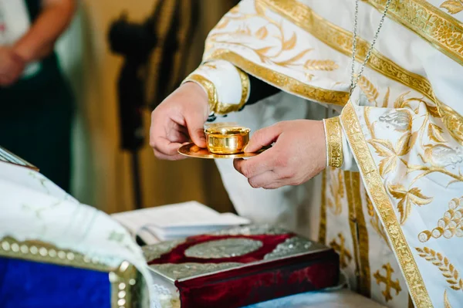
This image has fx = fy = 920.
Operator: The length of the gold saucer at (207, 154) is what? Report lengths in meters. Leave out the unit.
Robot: 0.135
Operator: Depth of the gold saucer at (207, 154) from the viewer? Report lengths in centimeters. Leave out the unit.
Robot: 139.2
